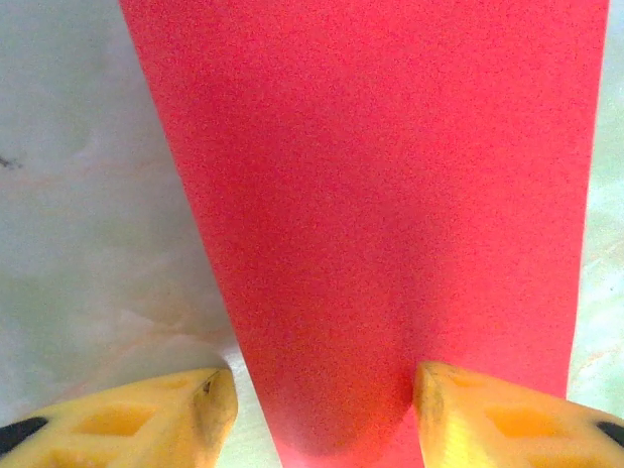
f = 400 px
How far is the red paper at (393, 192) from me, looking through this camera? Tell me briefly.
8.2 centimetres or so.

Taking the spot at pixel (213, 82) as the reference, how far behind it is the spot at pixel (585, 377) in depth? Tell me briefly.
6.1 centimetres farther.

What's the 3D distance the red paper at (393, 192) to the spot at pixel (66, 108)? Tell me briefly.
About 6.1 centimetres.

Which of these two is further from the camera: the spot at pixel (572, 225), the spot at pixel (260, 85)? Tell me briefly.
The spot at pixel (572, 225), by depth.

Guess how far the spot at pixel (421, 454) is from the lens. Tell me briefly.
It's roughly 11.3 centimetres from the lens.

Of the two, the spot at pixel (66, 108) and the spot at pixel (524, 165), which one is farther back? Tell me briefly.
I'd go with the spot at pixel (524, 165).

